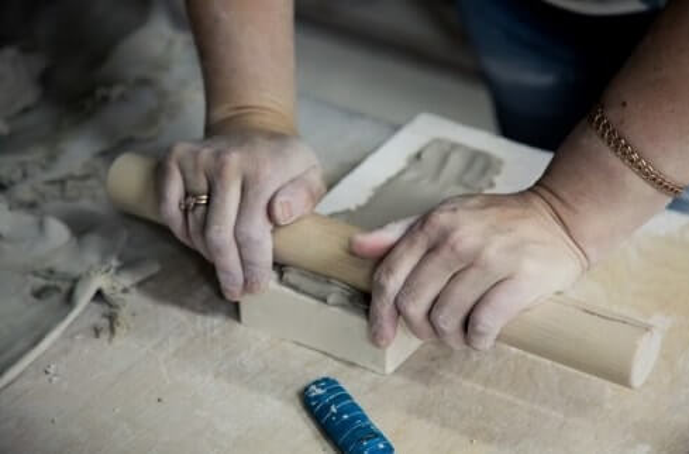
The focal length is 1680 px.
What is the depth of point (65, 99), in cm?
139.3
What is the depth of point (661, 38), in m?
1.026
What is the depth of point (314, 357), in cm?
111.3
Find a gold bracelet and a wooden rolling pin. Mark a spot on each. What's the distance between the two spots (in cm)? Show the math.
Gold bracelet: at (630, 154), depth: about 103.5 cm
Wooden rolling pin: at (526, 332), depth: about 103.5 cm
Difference in the image plane: about 12.7 cm
Depth difference = 103.5 - 103.5 = 0.0 cm
Straight-line distance = sqrt(difference in the image plane^2 + depth difference^2) = sqrt(12.7^2 + 0.0^2) = 12.7 cm
